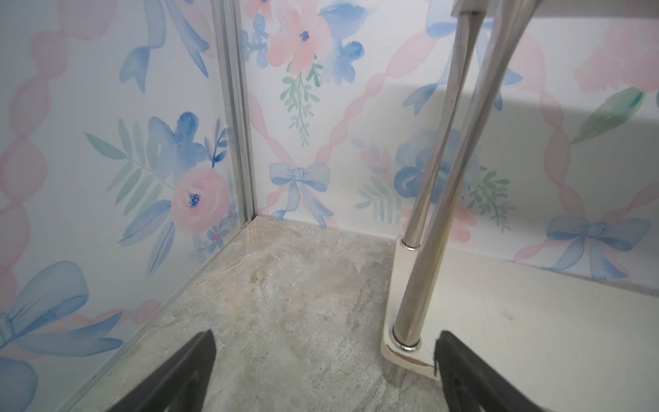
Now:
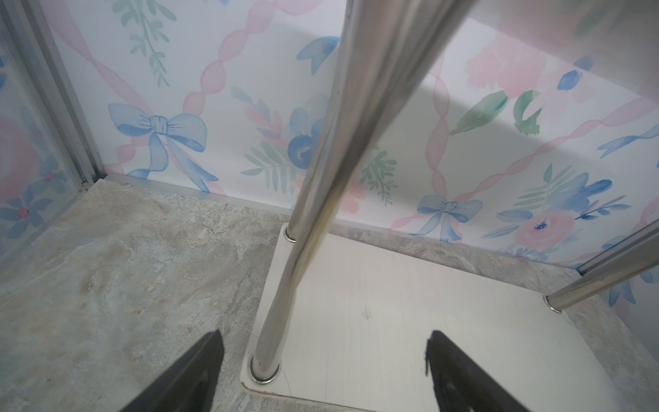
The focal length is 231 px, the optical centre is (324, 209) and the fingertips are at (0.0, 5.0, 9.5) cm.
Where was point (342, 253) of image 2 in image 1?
[464, 261]
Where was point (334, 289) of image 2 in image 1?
[463, 289]
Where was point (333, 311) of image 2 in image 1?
[467, 306]
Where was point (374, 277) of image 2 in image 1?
[509, 285]
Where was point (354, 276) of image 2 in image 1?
[484, 281]
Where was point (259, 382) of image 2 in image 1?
[403, 348]
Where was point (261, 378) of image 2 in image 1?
[405, 344]
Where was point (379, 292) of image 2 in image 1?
[519, 298]
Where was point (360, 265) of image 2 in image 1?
[489, 273]
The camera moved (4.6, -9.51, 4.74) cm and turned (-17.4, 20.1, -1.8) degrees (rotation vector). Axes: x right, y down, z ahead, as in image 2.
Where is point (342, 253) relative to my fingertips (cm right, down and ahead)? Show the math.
Match in image 1: (464, 261)
Lens distortion: small
With the camera's turn undone = (464, 261) rotated by (17.4, -20.1, 1.8) degrees = (367, 190)
Disparity in y = 190 − 253 = -63 px
Pixels from centre = 190 − 209 = -19 px
Depth = (focal length × move down − pixels from centre × move ahead) ÷ disparity = (231 × (-9.51) − (-19) × 4.74) ÷ (-63) = (-2196.81 − (-90.06)) ÷ (-63) = -2106.75 ÷ (-63) = 33.4 cm
Right of the camera ≈ 2.5 cm
Down from the camera ≈ 5.9 cm
From the fingertips = (right, down, depth) − fingertips = (2.5, 5.9, 33.4) − (0.0, 5.0, 9.5) = (2.5, 0.9, 23.9) cm
Would closing now pinch that exact spot? no
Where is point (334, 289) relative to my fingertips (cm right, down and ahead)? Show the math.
Match in image 1: (463, 289)
Lens distortion: small
With the camera's turn undone = (463, 289) rotated by (17.4, -20.1, 1.8) degrees = (363, 213)
Disparity in y = 213 − 289 = -76 px
Pixels from centre = 213 − 209 = 4 px
Depth = (focal length × move down − pixels from centre × move ahead) ÷ disparity = (231 × (-9.51) − 4 × 4.74) ÷ (-76) = (-2196.81 − 18.96) ÷ (-76) = -2215.77 ÷ (-76) = 29.2 cm
Right of the camera ≈ 1.2 cm
Down from the camera ≈ 9.5 cm
From the fingertips = (right, down, depth) − fingertips = (1.2, 9.5, 29.2) − (0.0, 5.0, 9.5) = (1.2, 4.5, 19.7) cm
Would closing now pinch that exact spot? no
